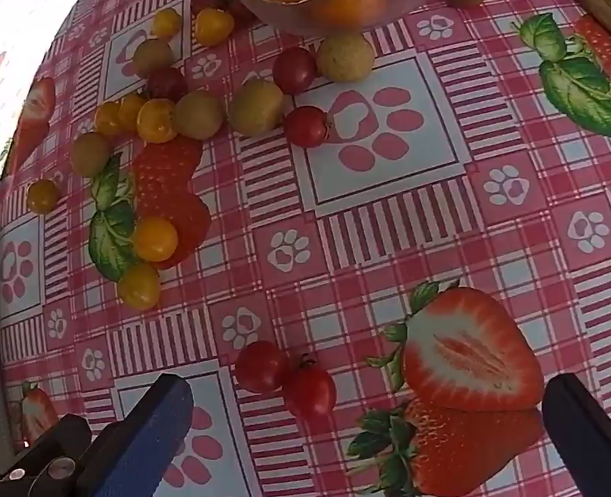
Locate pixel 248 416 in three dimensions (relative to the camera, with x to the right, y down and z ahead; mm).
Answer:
(-26, 73, 172)

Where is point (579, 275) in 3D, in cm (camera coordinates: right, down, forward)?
(11.0, 1.1, 14.2)

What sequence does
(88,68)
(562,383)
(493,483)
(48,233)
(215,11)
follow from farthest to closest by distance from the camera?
(88,68)
(48,233)
(215,11)
(493,483)
(562,383)

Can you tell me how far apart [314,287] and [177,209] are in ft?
0.276

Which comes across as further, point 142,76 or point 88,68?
point 88,68

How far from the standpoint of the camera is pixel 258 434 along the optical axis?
169 mm

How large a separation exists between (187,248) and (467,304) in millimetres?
130

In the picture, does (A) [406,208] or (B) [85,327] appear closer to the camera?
(A) [406,208]

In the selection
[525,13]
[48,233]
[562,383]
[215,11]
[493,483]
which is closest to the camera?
[562,383]

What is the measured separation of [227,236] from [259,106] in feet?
0.201

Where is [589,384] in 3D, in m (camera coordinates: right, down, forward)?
(0.112, 0.055, 0.132)

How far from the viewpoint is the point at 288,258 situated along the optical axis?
0.181m

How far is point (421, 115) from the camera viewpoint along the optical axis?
177 mm

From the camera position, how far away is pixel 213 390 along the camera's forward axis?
0.589 ft

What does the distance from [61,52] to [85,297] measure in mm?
223

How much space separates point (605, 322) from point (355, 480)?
4.84 inches

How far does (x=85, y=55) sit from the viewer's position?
0.890 ft

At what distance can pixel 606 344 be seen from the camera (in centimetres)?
13.3

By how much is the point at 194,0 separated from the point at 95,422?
9.94 inches

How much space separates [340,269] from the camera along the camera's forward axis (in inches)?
6.83

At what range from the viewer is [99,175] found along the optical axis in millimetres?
231

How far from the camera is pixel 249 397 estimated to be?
0.569 feet

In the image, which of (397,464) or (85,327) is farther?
(85,327)
